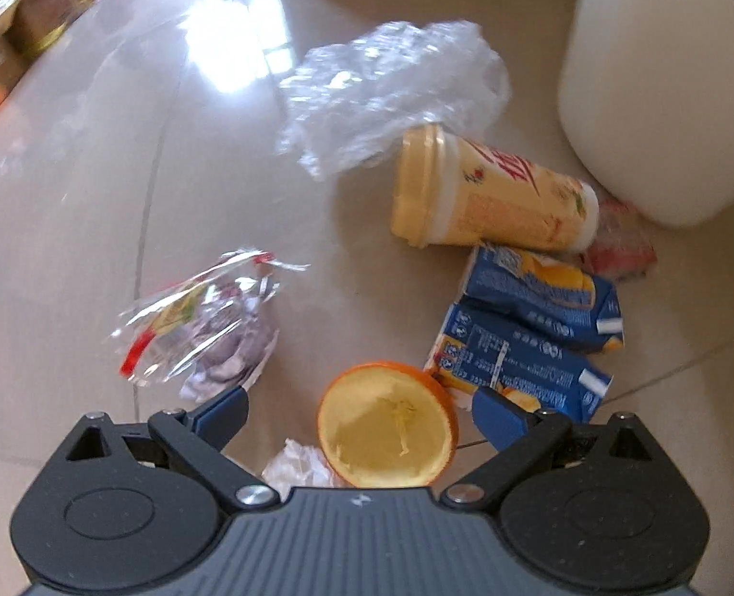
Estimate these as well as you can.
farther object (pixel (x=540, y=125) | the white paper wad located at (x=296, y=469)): pixel (x=540, y=125)
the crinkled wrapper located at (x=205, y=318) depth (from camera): 18.0cm
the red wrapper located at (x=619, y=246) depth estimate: 20.7cm
